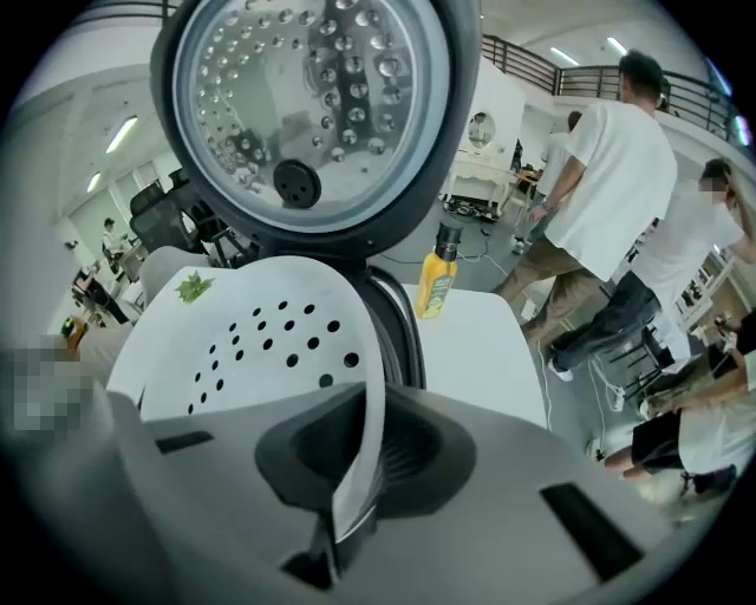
the yellow bottle seen at (x=440, y=267) width estimate: 0.05m.
range to the yellow bottle seen at (x=440, y=267): 0.27m.
